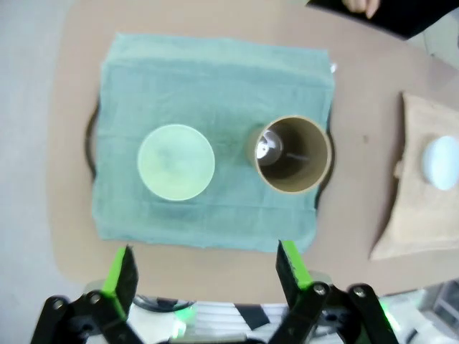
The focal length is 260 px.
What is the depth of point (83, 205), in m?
0.439
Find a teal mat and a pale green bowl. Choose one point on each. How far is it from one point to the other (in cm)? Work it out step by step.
Teal mat: at (215, 79), depth ~ 40.3 cm
Pale green bowl: at (176, 162), depth ~ 39.7 cm
Difference in the image plane ~ 14.8 cm
Depth difference = 40.3 - 39.7 = 0.6 cm
Distance = sqrt(difference in the image plane**2 + depth difference**2) = sqrt(14.8**2 + 0.6**2) = 14.8 cm
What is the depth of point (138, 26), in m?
0.395
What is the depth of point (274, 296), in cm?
49.0
